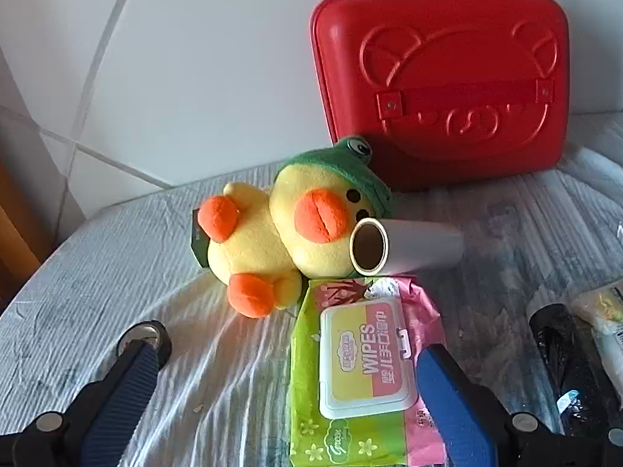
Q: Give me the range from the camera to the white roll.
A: 11 inches
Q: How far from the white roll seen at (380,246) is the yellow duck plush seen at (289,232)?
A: 3 inches
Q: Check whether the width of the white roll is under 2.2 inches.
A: Yes
